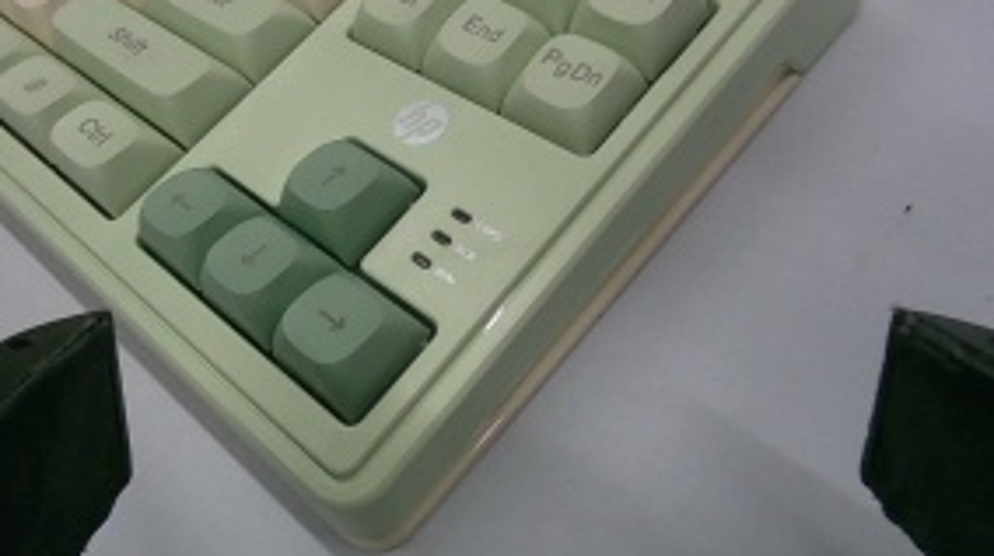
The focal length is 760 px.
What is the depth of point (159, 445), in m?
0.139
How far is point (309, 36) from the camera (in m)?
0.153
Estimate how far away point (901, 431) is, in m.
0.080
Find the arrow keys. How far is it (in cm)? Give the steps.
Pixel: (278, 260)
Edge pixels: (228, 312), (294, 235)
Size in the image = sqrt((294 - 228)^2 + (312 - 235)^2) = 101 px
Physical size ≈ 1.6 cm
Depth = focal length * physical size / size in the image = 760 * 1.6 / 101 = 12.0 cm
